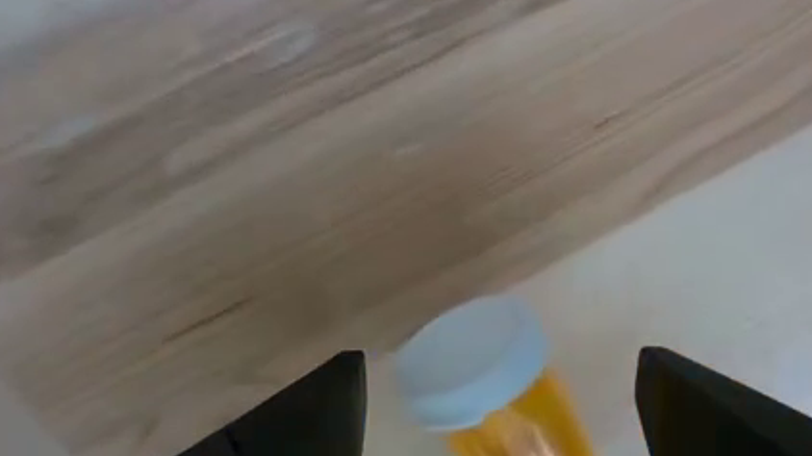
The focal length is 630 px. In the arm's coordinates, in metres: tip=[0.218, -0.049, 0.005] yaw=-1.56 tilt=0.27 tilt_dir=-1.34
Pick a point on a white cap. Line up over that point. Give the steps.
White cap: pixel (468, 364)
Spot straight below the gripper: (502, 378)
Offset right in the image ≈ -0.008 m
Offset up in the image ≈ 0.005 m
Image right, in the arm's axes = (cos(yaw), sin(yaw)) = (cos(-1.56), sin(-1.56)) = (0.011, -1.000)
Image up, in the arm's axes = (-sin(yaw), cos(yaw)) = (1.000, 0.011)
Move = offset right × image right + offset up × image up = -0.008 × (0.011, -1.000) + 0.005 × (1.000, 0.011) = (0.005, 0.008) m
Target = tip + move = (0.218, -0.049) + (0.005, 0.008) = (0.223, -0.041) m
Distance to move = √(0.005² + 0.008²) = 0.009 m
Already lined up (within 0.02 m)? 0.009 < 0.02, so yes
